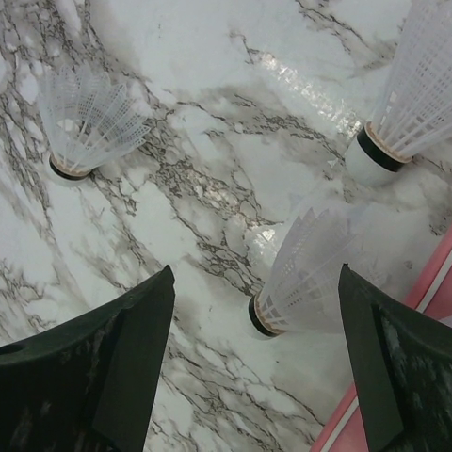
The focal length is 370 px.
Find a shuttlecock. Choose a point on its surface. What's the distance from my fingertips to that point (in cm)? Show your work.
Where the fingertips would meet: at (255, 277), depth ~ 14.9 cm
Shuttlecock: at (93, 127), depth ~ 24.6 cm
Forward = object depth - fingertip depth = 24.6 - 14.9 = 9.7 cm
Right of the fingertips ~ -11.3 cm
Down from the fingertips ~ -8.7 cm
Straight-line distance = sqrt(forward**2 + right**2 + down**2) = sqrt(9.7**2 + (-11.3)**2 + (-8.7)**2) = 17.2 cm
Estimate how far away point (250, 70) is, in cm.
20.9
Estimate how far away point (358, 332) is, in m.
0.12
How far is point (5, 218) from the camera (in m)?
0.32
